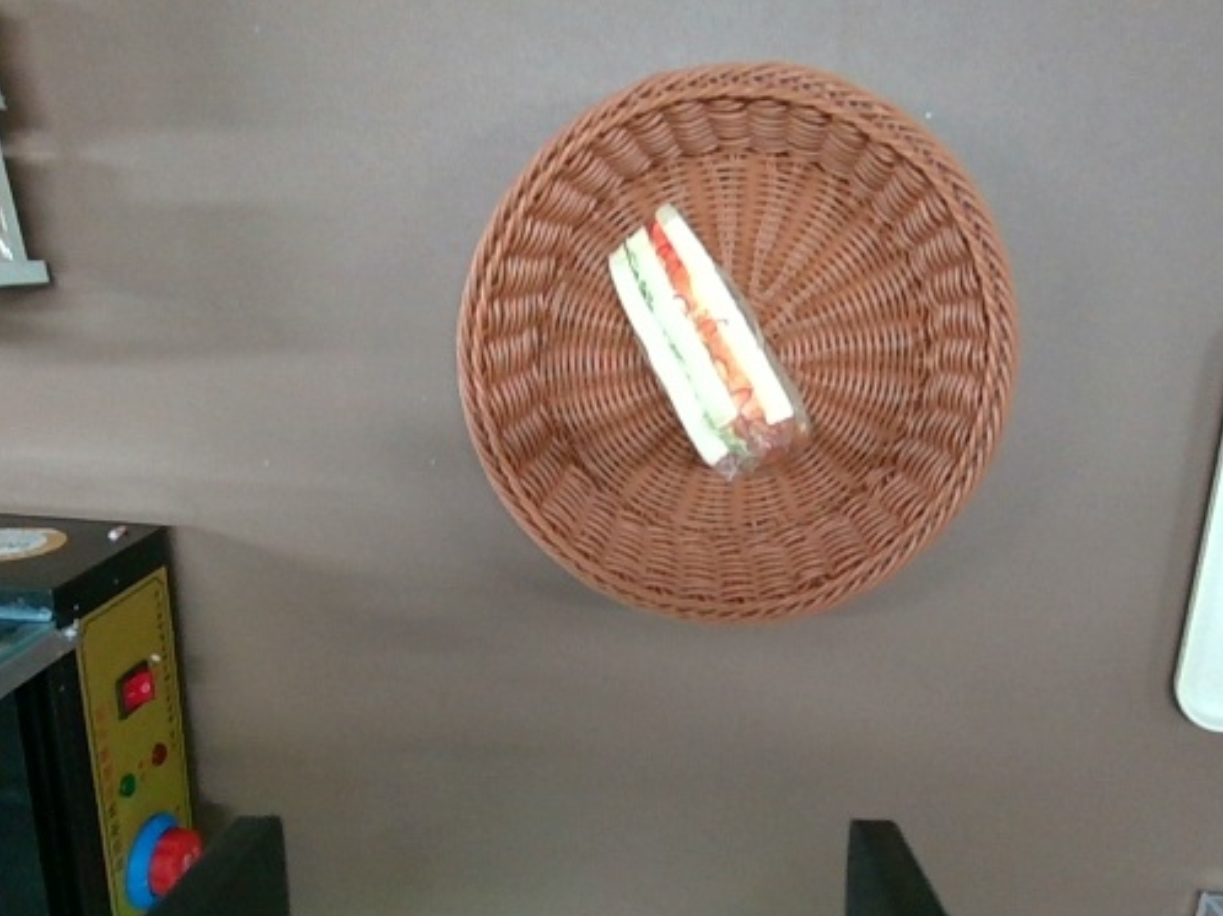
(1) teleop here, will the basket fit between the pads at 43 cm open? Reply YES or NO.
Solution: YES.
